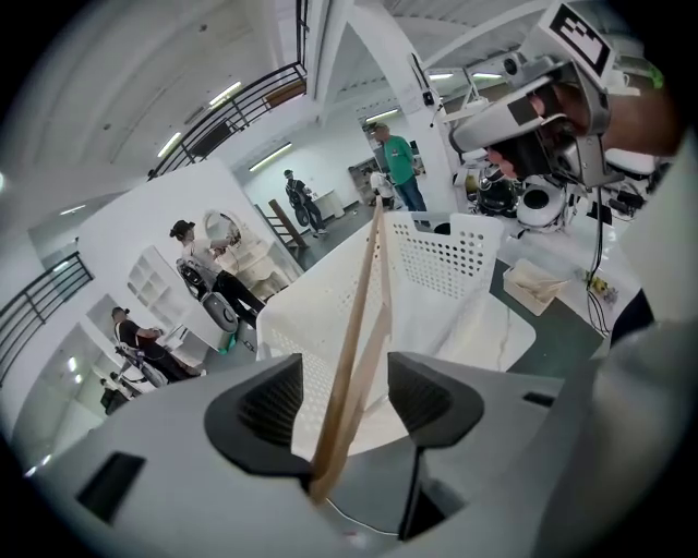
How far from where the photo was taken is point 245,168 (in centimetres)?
333.2

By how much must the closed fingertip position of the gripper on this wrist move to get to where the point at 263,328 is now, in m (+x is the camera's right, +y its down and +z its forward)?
(-0.141, 0.030, 0.129)

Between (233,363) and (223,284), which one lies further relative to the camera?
(233,363)

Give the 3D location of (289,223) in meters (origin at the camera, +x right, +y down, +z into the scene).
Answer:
(-1.224, -1.123, 3.298)

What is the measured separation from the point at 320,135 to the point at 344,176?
1.26m

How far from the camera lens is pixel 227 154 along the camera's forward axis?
7.806ft

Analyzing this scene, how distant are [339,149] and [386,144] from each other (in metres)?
2.69

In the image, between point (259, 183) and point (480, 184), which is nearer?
point (480, 184)

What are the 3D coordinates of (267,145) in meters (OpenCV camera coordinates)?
(-1.783, -2.956, 2.894)

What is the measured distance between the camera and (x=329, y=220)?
4.33 meters

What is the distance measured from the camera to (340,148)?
3.74m

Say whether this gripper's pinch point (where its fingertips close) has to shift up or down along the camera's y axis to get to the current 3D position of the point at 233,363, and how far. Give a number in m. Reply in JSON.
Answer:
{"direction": "down", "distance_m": 1.068}

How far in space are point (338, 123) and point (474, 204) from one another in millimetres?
4275

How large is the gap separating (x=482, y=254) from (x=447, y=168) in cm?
134.5

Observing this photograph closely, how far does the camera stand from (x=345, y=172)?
160.00 inches

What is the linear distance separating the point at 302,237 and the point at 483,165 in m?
4.16

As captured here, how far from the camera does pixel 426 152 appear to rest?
1.11 metres

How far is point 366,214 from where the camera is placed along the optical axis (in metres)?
3.69

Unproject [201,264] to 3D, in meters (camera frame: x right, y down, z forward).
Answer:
(-1.372, -0.116, 1.244)

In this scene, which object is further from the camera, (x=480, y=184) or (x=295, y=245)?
(x=295, y=245)

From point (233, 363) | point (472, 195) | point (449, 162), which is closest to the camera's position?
point (449, 162)

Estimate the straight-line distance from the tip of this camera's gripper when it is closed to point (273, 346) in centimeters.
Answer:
17.8

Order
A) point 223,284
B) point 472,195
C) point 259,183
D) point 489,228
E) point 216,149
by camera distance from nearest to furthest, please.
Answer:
1. point 489,228
2. point 472,195
3. point 223,284
4. point 216,149
5. point 259,183

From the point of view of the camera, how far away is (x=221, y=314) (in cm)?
139.7

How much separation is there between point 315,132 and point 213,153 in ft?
8.25

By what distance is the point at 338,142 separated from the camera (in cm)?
365.0

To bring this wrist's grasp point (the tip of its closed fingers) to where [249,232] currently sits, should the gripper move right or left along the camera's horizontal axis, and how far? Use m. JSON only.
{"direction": "left", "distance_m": 1.255}
